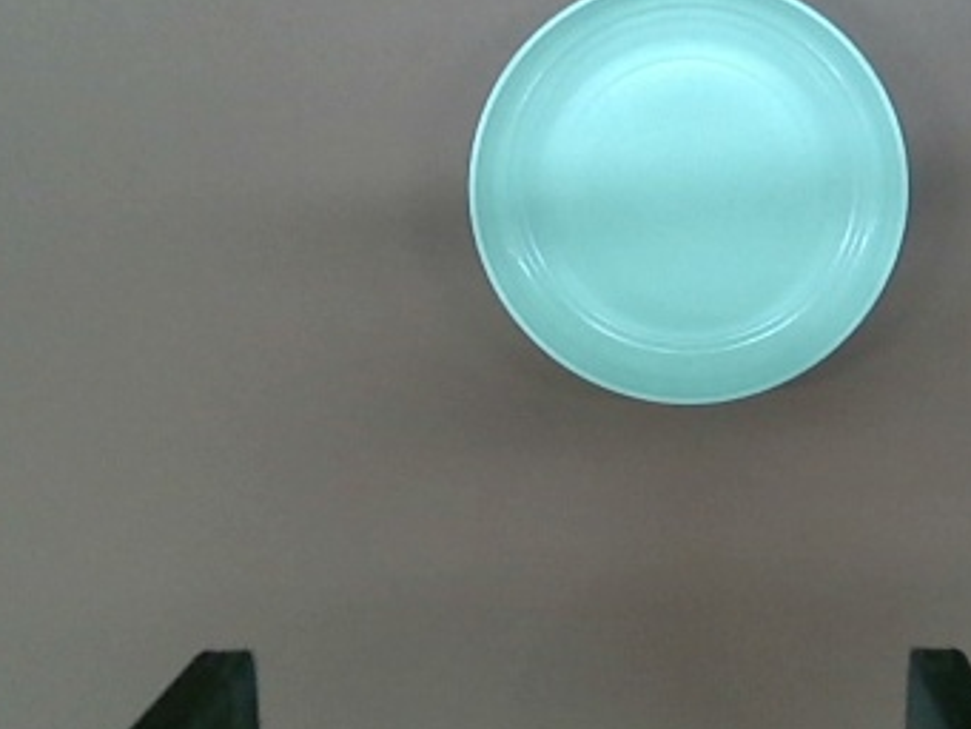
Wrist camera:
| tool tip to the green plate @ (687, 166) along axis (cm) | 35.7 |
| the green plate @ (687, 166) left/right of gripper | right |
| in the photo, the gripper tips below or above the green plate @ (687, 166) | below |
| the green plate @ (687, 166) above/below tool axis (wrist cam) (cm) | 7.3 up |
